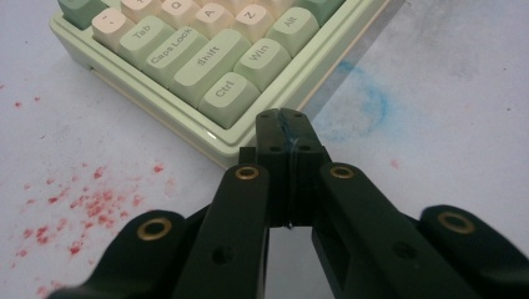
The distance between the lens and the keyboard is 12 cm.
The distance between the lens and the Ctrl key is 11 cm.
A grasp on the Ctrl key requires a jaw opening of about 2 cm.
